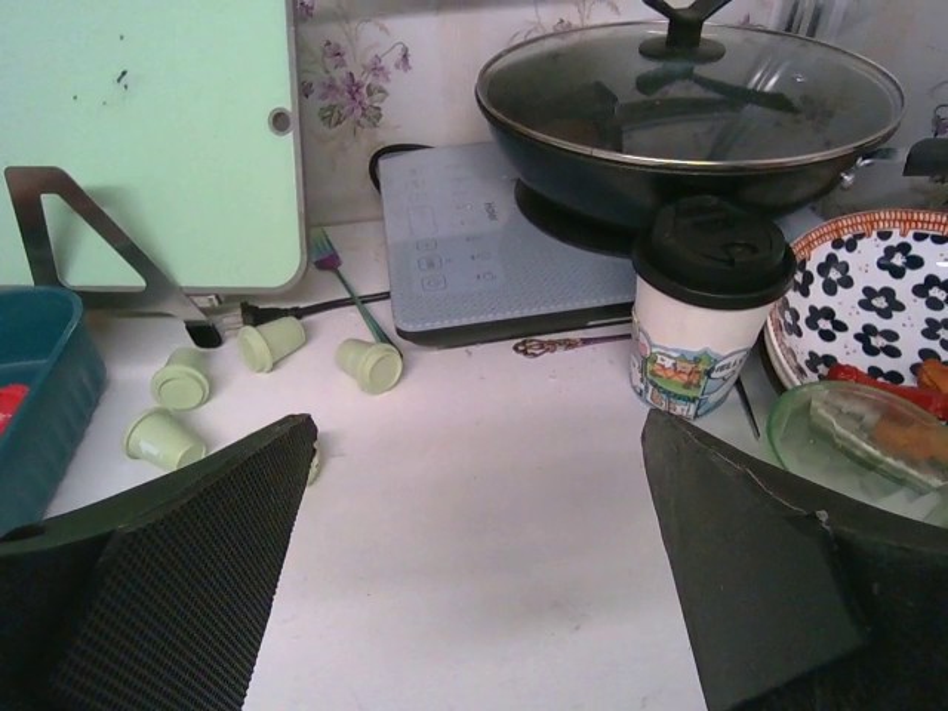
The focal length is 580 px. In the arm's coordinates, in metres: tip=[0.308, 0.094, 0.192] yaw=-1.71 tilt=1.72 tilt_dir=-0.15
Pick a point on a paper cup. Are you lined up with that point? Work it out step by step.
Paper cup: at (159, 440)
Spot straight below the gripper: (497, 690)
Offset right in the picture ≈ -0.203 m
Offset up in the picture ≈ 0.131 m
Picture right, in the arm's axes = (cos(yaw), sin(yaw)) = (cos(-1.71), sin(-1.71)) = (-0.139, -0.990)
Picture up, in the arm's axes = (-sin(yaw), cos(yaw)) = (0.990, -0.139)
Move = offset right × picture right + offset up × picture up = -0.203 × (-0.139, -0.990) + 0.131 × (0.990, -0.139) = (0.158, 0.183) m
Goal = tip + move = (0.308, 0.094) + (0.158, 0.183) = (0.466, 0.277) m
Distance to move = √(0.158² + 0.183²) = 0.242 m
Lined up (within 0.02 m)? 0.242 ≥ 0.02, so no
